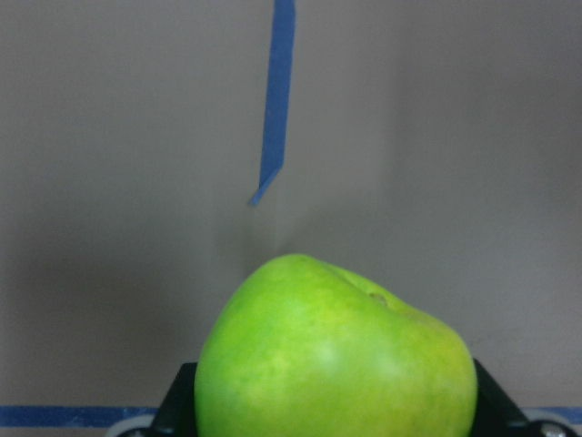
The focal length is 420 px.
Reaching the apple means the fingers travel 6mm left, 22mm up and 33mm back.
